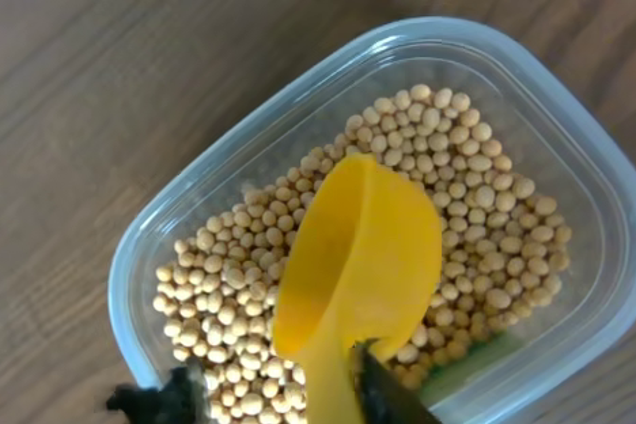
Measure the sideways offset of the beans at (x=227, y=284) from the jaws. Measure in cm. Just the number. Use signs: + is right.
-1.4
Depth estimate for the beans at (x=227, y=284), please. Measure in cm. Just the number.
16.8
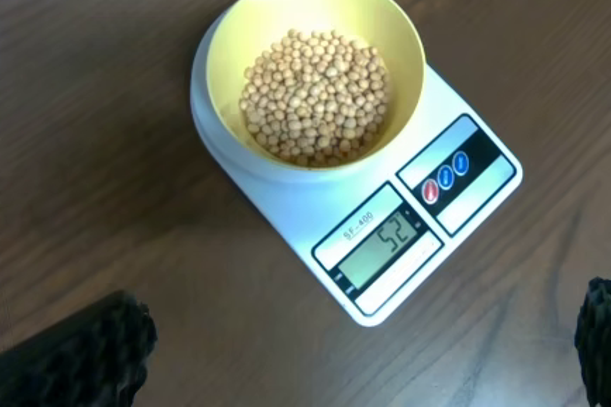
Measure the sideways offset of the bowl at (x=313, y=4) from the jaws. Measure in cm. Just the number. Count right as positive.
-3.2
Depth estimate for the bowl at (x=313, y=4), please. Measure in cm. Just the number.
28.2
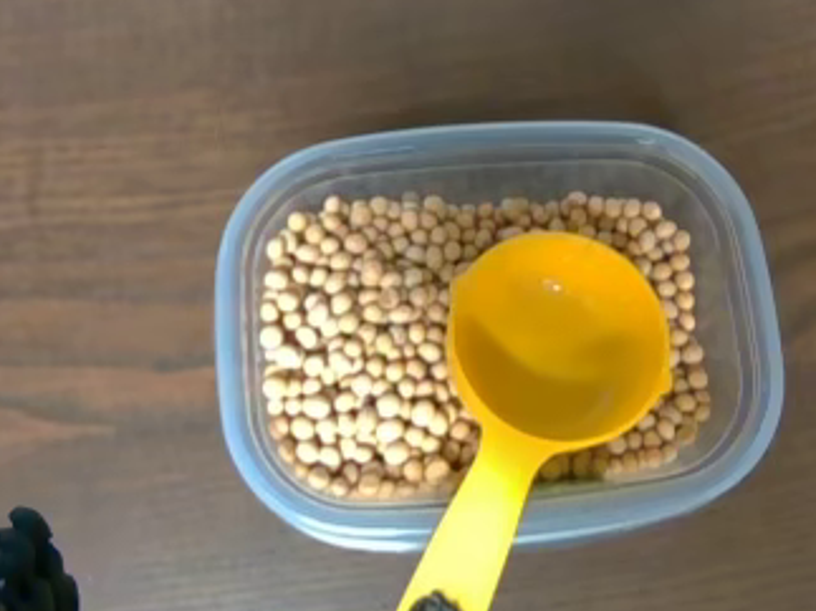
Measure the sideways offset of the bright yellow scoop at (x=559, y=342) from the jaws. Measure in cm. Just the number. Use signs: + is right.
+3.2
Depth estimate for the bright yellow scoop at (x=559, y=342), please. Measure in cm. Just the number.
24.8
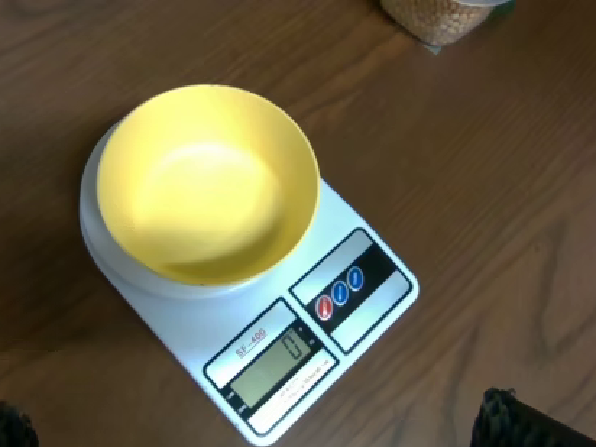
Measure the sideways offset of the scale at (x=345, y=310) from the jaws. Measure in cm. Just the number. Use signs: + is right.
+5.9
Depth estimate for the empty bowl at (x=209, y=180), please. Measure in cm. Just the number.
29.8
